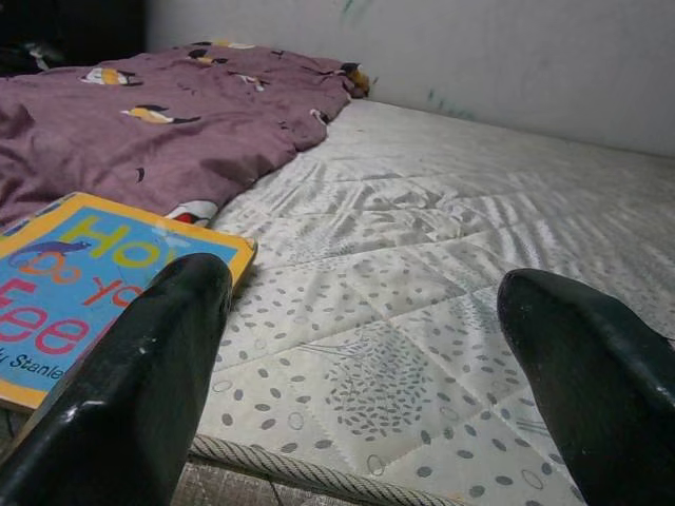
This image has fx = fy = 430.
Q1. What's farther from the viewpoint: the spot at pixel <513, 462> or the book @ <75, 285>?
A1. the book @ <75, 285>

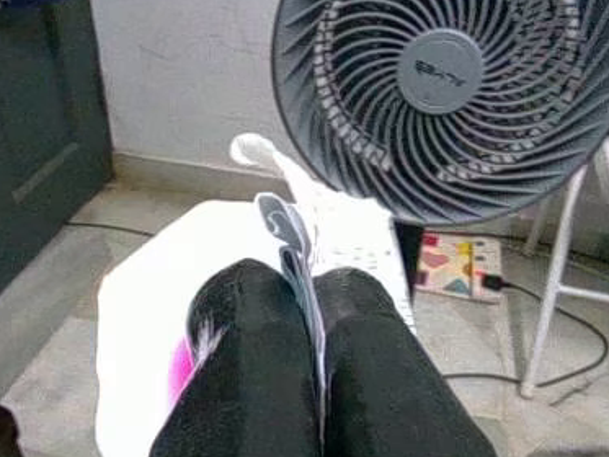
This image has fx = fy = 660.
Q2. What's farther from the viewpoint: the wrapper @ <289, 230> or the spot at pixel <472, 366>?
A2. the spot at pixel <472, 366>

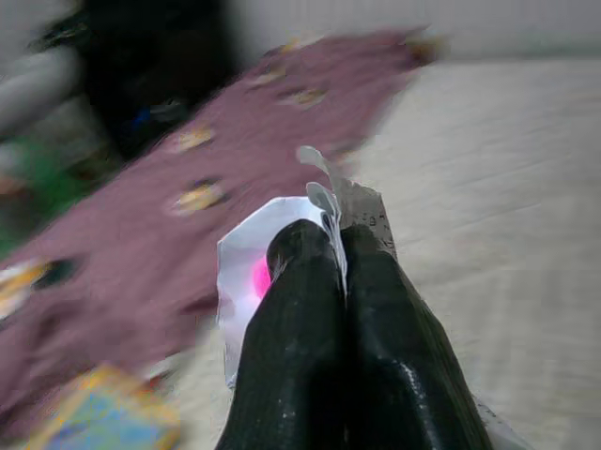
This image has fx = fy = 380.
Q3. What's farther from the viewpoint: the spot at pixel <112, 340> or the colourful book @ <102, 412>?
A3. the spot at pixel <112, 340>

